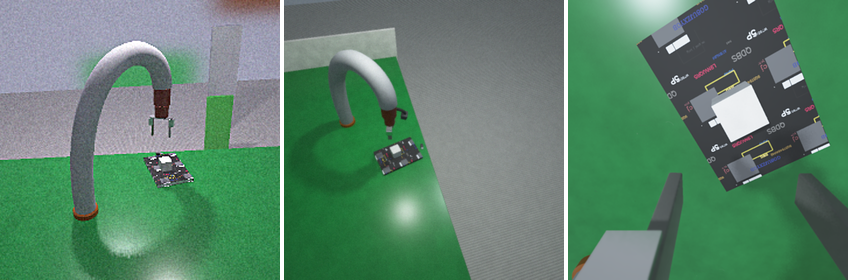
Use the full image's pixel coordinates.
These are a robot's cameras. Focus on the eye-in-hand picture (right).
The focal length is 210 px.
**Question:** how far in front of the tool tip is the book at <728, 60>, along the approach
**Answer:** around 157 mm

